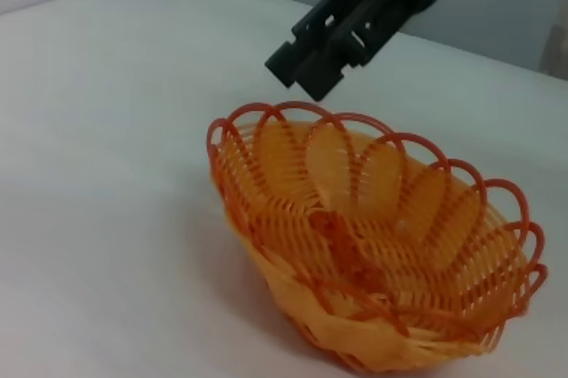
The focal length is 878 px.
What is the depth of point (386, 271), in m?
0.381
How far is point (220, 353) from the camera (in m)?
0.326
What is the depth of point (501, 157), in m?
0.562
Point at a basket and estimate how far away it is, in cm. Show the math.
Pixel: (373, 247)
Edge pixels: (210, 165), (515, 317)
Size in pixels = √((515 − 210)² + (317 − 165)²) = 341 px
Real size ≈ 13.8 cm
Depth = focal length × real size / size in pixels = 878 × 13.8 / 341 = 35.5 cm
